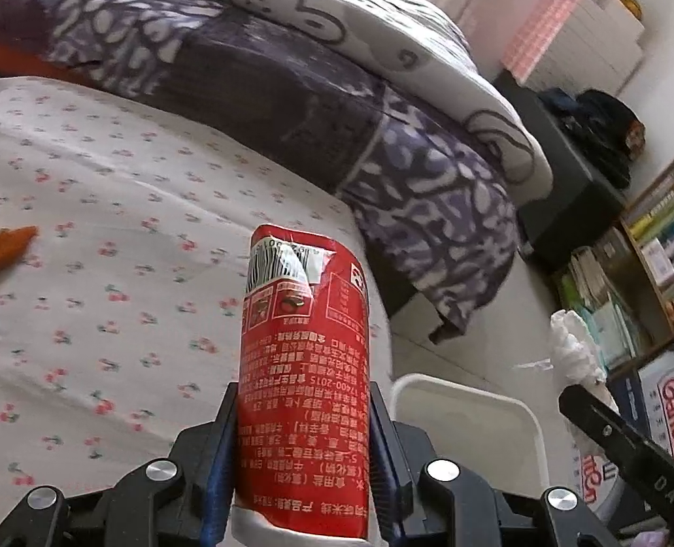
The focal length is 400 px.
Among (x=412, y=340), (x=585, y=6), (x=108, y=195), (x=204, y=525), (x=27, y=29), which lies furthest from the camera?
(x=585, y=6)

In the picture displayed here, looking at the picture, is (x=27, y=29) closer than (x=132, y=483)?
No

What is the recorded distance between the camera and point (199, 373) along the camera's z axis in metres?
0.267

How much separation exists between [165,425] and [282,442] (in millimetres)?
190

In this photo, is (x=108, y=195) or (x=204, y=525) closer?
(x=204, y=525)

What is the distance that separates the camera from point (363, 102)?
0.482m

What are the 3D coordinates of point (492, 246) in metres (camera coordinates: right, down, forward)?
(0.220, -0.041, 0.541)

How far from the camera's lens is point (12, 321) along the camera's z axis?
0.214 meters

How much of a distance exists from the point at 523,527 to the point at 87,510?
0.293 ft

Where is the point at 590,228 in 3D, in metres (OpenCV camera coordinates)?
(0.813, -0.154, 1.101)

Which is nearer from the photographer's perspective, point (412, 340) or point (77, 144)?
point (77, 144)

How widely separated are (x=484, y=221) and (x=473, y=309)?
12.9 centimetres

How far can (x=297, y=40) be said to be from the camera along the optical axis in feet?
1.694

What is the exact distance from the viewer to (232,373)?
281 mm

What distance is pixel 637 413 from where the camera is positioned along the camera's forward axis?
27.01 inches

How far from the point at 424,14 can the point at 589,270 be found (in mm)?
1061

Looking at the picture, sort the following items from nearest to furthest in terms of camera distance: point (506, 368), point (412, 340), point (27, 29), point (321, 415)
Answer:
point (321, 415), point (27, 29), point (412, 340), point (506, 368)

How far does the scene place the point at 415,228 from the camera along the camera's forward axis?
0.520m

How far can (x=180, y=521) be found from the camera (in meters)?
0.061

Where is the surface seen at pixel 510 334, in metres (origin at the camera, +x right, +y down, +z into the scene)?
(0.459, 0.155, 0.983)

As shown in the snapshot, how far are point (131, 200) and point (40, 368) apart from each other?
16.7 centimetres

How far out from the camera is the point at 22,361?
0.204m

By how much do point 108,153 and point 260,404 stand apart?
0.356 m
